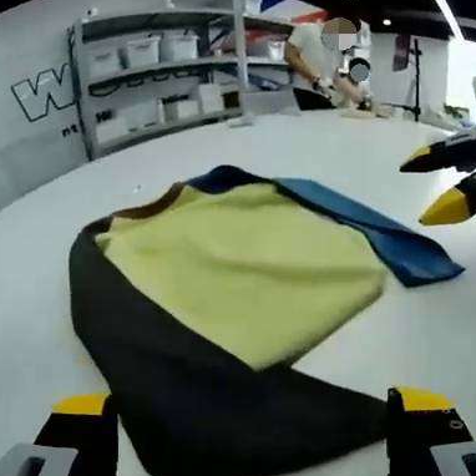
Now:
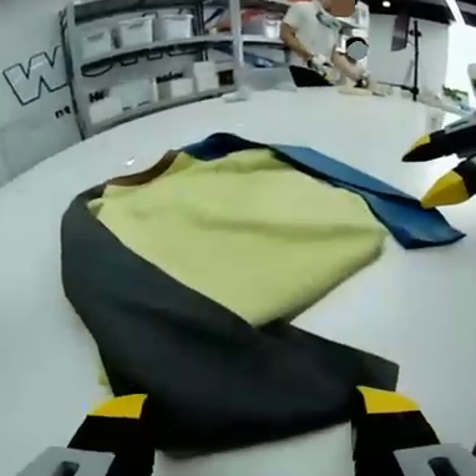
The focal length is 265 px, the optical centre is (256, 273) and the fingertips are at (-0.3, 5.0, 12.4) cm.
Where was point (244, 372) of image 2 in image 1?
[246, 416]
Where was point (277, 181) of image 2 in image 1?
[280, 218]
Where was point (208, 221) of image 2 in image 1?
[213, 260]
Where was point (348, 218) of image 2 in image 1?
[350, 258]
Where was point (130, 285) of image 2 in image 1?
[138, 328]
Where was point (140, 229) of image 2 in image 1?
[146, 267]
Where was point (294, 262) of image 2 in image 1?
[296, 304]
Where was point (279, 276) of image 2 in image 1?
[282, 319]
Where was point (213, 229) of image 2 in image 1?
[218, 269]
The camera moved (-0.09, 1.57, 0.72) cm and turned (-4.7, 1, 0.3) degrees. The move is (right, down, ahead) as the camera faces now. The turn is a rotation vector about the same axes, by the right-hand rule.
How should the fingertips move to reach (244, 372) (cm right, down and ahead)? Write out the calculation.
Match in image 1: (246, 416)
Lens distortion: too large to triangulate
Depth by eye: about 12.5 cm
Right of the camera: about -0.6 cm
Down from the camera: about 4.9 cm
From the fingertips = (right, down, depth) - fingertips = (-0.6, 4.9, 12.5) - (-0.3, 5.0, 12.4) = (-0.3, -0.1, 0.1) cm
Is that point where the fingertips would close? yes
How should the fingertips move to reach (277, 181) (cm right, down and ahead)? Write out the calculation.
Match in image 1: (280, 218)
Lens distortion: too large to triangulate
Depth by eye: about 29.2 cm
Right of the camera: about 2.4 cm
Down from the camera: about -10.7 cm
From the fingertips = (right, down, depth) - fingertips = (2.4, -10.7, 29.2) - (-0.3, 5.0, 12.4) = (2.7, -15.7, 16.8) cm
Is that point where the fingertips would close? no
